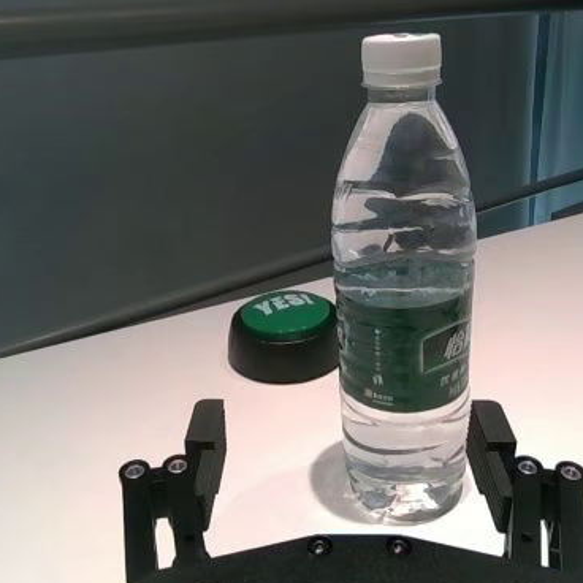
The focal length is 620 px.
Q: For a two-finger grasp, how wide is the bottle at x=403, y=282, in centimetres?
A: Approx. 6.0 centimetres.
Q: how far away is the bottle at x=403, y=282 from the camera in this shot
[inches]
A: Approx. 10.1 inches.
